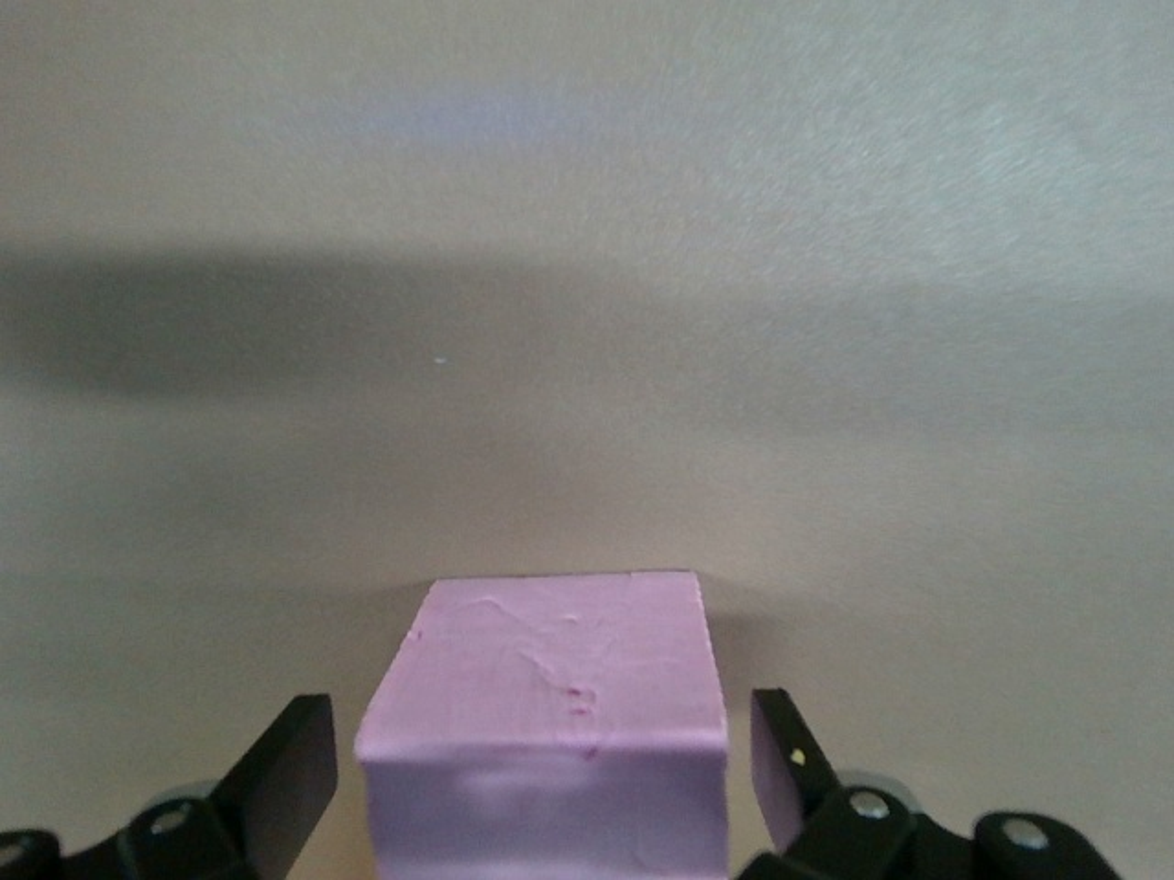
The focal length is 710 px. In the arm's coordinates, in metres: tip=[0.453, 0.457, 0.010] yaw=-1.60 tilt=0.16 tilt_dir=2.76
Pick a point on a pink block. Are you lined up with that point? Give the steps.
Pink block: pixel (542, 725)
Where the gripper would land: (550, 666)
Offset right in the image: about 0.005 m
Offset up in the image: about 0.026 m (as if seen from straight overhead; perspective puts the point's pixel below the landing spot)
Image right, in the arm's axes = (cos(yaw), sin(yaw)) = (cos(-1.60), sin(-1.60)) = (-0.029, -1.000)
Image up, in the arm's axes = (-sin(yaw), cos(yaw)) = (1.000, -0.029)
Move = offset right * image right + offset up * image up = 0.005 * (-0.029, -1.000) + 0.026 * (1.000, -0.029) = (0.026, -0.006) m
New position = tip + move = (0.453, 0.457) + (0.026, -0.006) = (0.479, 0.451) m
Length of the move = sqrt(0.026^2 + (-0.006)^2) = 0.027 m
Lined up (within 0.02 m)? 0.027 >= 0.02, so no
